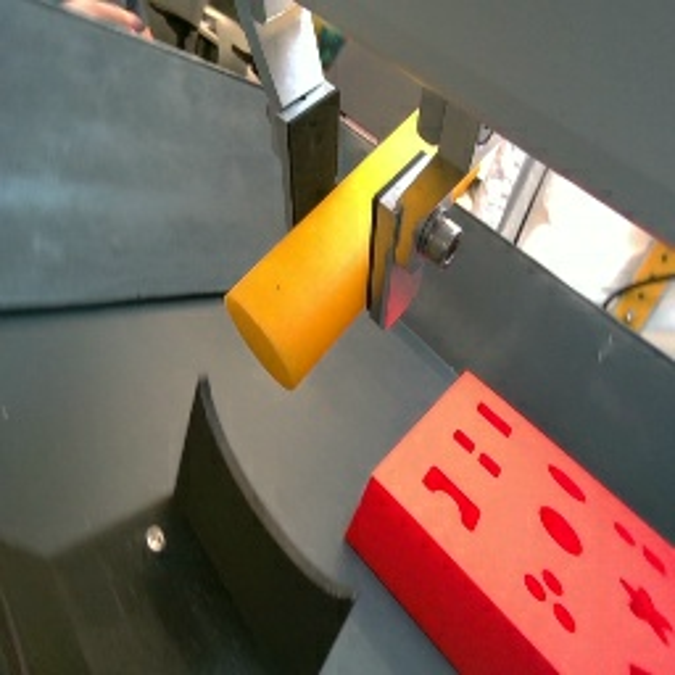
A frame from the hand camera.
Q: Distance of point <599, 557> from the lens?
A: It's roughly 12.5 in from the lens.
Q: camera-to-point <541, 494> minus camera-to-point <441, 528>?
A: Point <541, 494> is farther by 3.2 in.
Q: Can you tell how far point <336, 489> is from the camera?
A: I'd estimate 12.9 in.
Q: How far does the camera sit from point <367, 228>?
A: I'd say 5.2 in.
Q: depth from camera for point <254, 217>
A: 19.7 in.
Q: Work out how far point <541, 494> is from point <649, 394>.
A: approx 8.7 in
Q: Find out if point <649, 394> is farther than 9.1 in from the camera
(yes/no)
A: yes
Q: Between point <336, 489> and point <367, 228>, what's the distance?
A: Just about 9.0 in.
